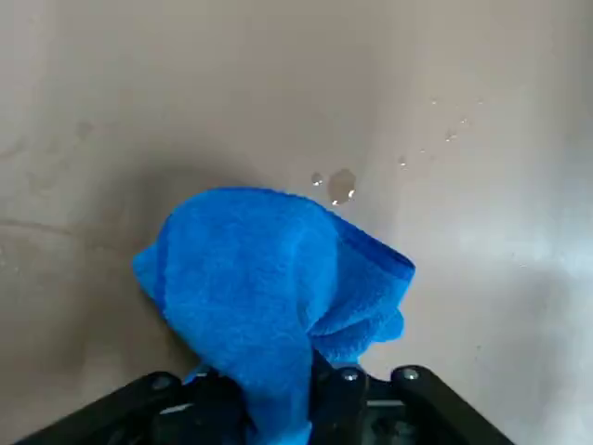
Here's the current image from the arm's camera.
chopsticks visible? No.
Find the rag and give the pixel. [269, 280]
